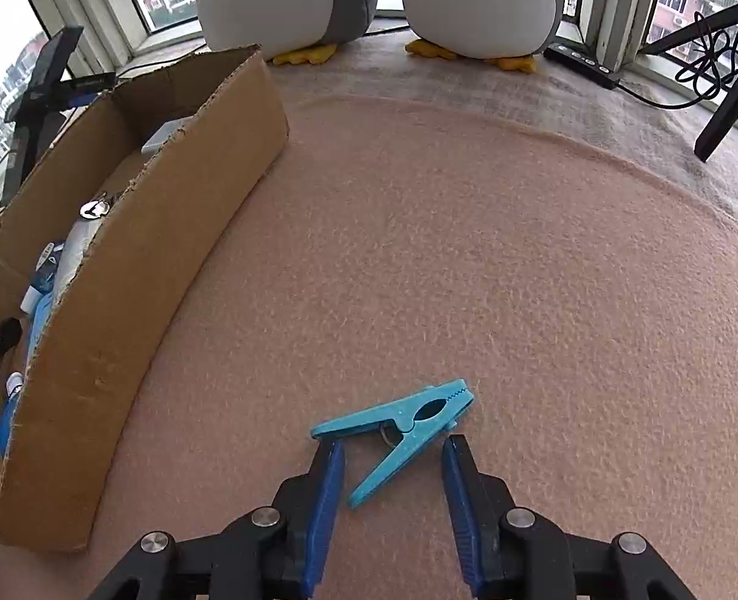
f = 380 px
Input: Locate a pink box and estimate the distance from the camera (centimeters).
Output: Can't see any pink box.
Input: Where in the image do you see the teal clothespin, and how far from the camera (in centimeters)?
Output: (421, 410), 11.9cm
Input: Point to a pink felt mat, then give the depth in centimeters.
Output: (573, 322), 13.5cm
Input: Find any box. Give the pixel, then the depth in centimeters.
Output: (145, 255), 13.1cm
Input: depth of the point at (196, 457)
Output: 13.0cm.
